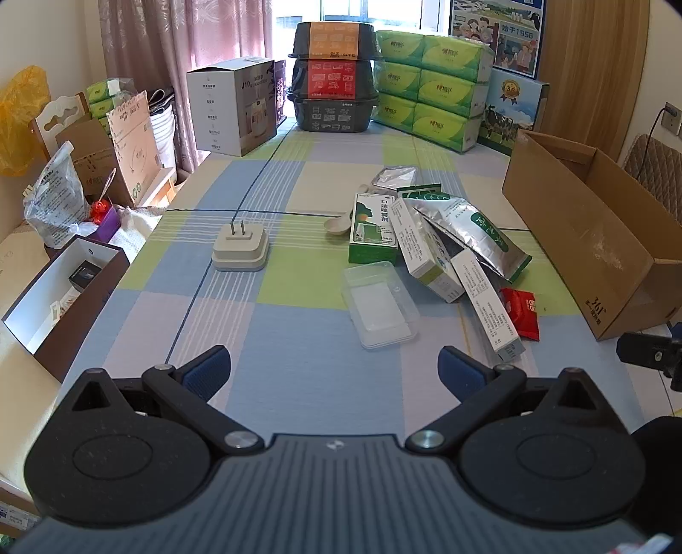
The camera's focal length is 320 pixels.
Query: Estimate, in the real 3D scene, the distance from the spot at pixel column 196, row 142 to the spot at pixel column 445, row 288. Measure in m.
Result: ~0.576 m
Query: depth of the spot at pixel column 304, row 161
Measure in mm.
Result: ~567 mm
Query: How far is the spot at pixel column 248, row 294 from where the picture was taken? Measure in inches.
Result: ~13.1 in
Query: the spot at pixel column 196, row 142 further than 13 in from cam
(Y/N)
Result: Y
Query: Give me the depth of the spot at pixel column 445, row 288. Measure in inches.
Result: ~12.3 in
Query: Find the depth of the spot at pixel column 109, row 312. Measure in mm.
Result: ~302 mm
